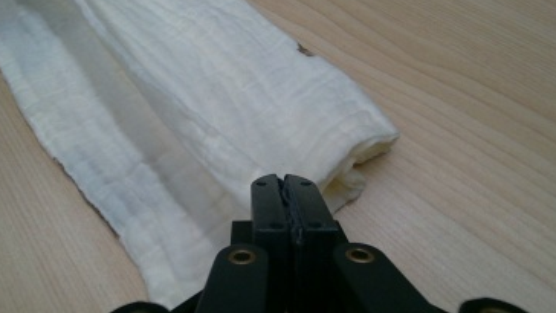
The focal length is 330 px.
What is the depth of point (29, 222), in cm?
15.4
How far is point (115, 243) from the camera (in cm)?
14.6
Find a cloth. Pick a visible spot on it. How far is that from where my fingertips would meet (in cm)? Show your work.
Where the fingertips would meet: at (279, 197), depth ≈ 11.2 cm
Cloth: at (182, 95), depth ≈ 17.6 cm
Ahead = object depth - fingertip depth = 17.6 - 11.2 = 6.4 cm
Right of the fingertips ≈ -4.6 cm
Down from the fingertips ≈ -5.1 cm
Distance = √(ahead² + right² + down²) = √(6.4² + (-4.6)² + (-5.1)²) = 9.4 cm
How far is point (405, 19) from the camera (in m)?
0.199
